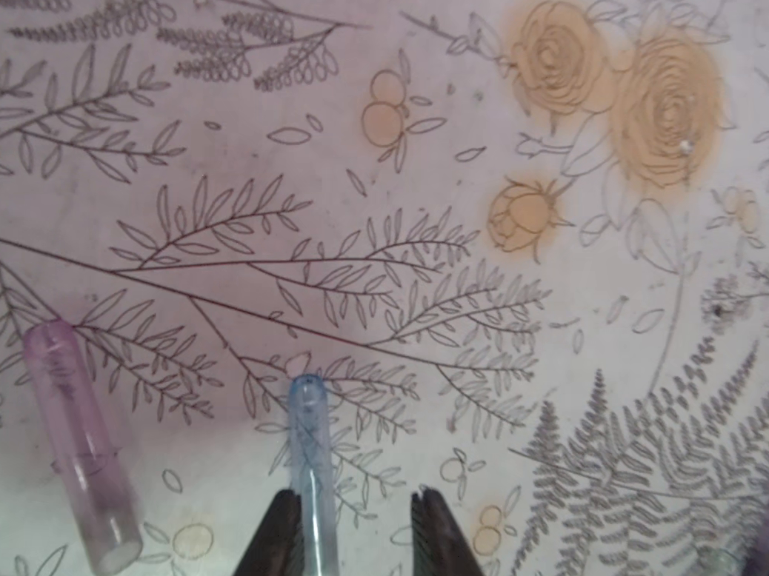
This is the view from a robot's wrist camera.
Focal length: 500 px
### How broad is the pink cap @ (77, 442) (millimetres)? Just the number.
11

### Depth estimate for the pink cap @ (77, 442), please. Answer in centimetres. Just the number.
9.6

